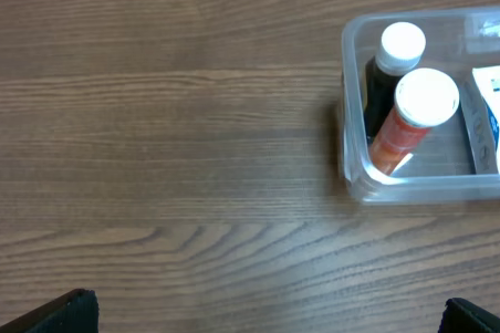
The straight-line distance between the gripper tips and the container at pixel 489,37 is 29.2 cm.
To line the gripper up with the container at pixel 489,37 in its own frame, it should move 17.2 cm to the right and 5.3 cm up.
